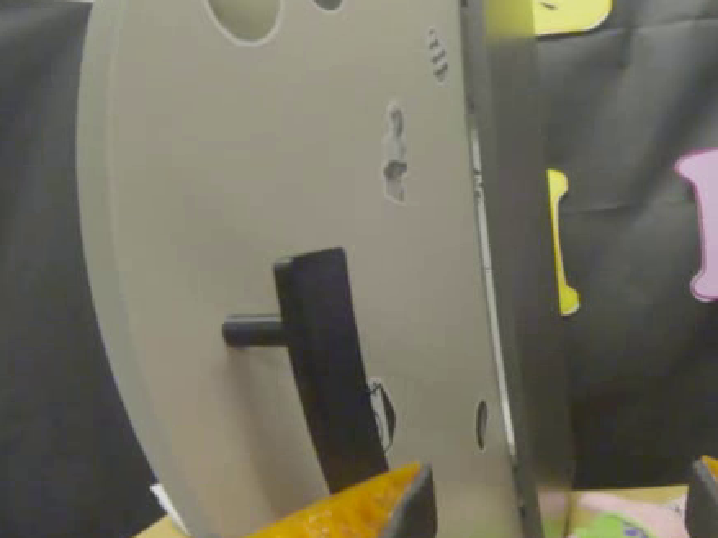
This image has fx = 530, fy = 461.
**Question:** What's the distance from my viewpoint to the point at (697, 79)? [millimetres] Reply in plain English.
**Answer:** Along the camera's viewing axis, the point at (697, 79) is 761 mm out.

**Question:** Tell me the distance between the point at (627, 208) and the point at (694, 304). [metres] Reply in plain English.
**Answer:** Measured point to point, the point at (627, 208) and the point at (694, 304) are 0.244 m apart.

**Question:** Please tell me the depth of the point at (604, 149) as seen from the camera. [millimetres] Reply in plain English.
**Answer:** The point at (604, 149) lies at roughly 862 mm from the camera.

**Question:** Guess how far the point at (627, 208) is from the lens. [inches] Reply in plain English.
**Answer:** The estimated depth of the point at (627, 208) from the camera is 33.6 in.

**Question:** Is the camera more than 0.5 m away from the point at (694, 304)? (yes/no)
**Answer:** yes

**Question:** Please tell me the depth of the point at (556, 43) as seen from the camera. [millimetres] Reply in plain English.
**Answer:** Along the camera's viewing axis, the point at (556, 43) is 873 mm out.

